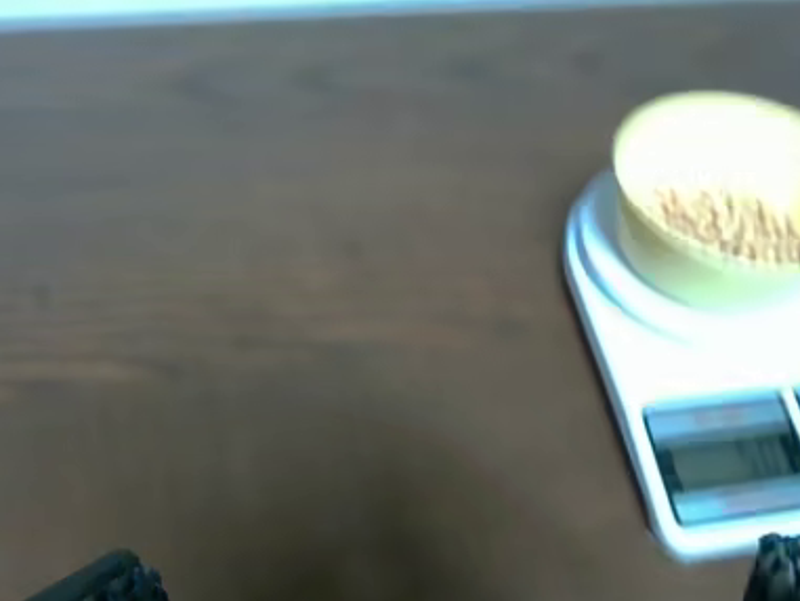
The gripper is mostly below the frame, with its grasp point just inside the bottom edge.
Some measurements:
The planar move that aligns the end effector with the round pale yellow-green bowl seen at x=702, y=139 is 0.122 m right and 0.016 m up.
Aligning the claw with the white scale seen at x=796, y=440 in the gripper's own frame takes 0.145 m right and 0.091 m down.
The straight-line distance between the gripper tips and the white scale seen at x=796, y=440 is 0.245 m.
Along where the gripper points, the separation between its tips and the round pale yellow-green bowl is 0.284 m.
